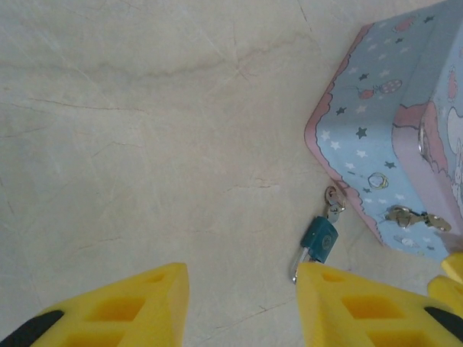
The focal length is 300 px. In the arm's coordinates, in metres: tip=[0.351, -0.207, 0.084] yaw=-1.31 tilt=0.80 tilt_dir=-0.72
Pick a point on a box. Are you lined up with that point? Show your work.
Box: pixel (427, 134)
Spot straight below the gripper: (153, 235)
Gap right in the image ≈ 0.105 m
Gap up in the image ≈ 0.047 m
Image right, in the arm's axes = (cos(yaw), sin(yaw)) = (cos(-1.31), sin(-1.31)) = (0.258, -0.966)
Image up, in the arm's axes = (-sin(yaw), cos(yaw)) = (0.966, 0.258)
Move = gap right × image right + gap up × image up = 0.105 × (0.258, -0.966) + 0.047 × (0.966, 0.258) = (0.072, -0.089) m
New position = tip + move = (0.351, -0.207) + (0.072, -0.089) = (0.423, -0.296) m
Length of the move = √(0.072² + (-0.089)²) = 0.114 m
Lined up (within 0.02 m)? 0.114 ≥ 0.02, so no
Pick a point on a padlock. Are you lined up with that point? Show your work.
Padlock: pixel (319, 238)
Spot straight below the gripper: (153, 235)
Gap right in the image ≈ 0.113 m
Gap up in the image ≈ -0.021 m
Image right, in the arm's axes = (cos(yaw), sin(yaw)) = (cos(-1.31), sin(-1.31)) = (0.258, -0.966)
Image up, in the arm's axes = (-sin(yaw), cos(yaw)) = (0.966, 0.258)
Move = gap right × image right + gap up × image up = 0.113 × (0.258, -0.966) + (-0.021) × (0.966, 0.258) = (0.009, -0.115) m
New position = tip + move = (0.351, -0.207) + (0.009, -0.115) = (0.360, -0.322) m
Length of the move = √(0.009² + (-0.115)²) = 0.115 m
Lined up (within 0.02 m)? 0.115 ≥ 0.02, so no
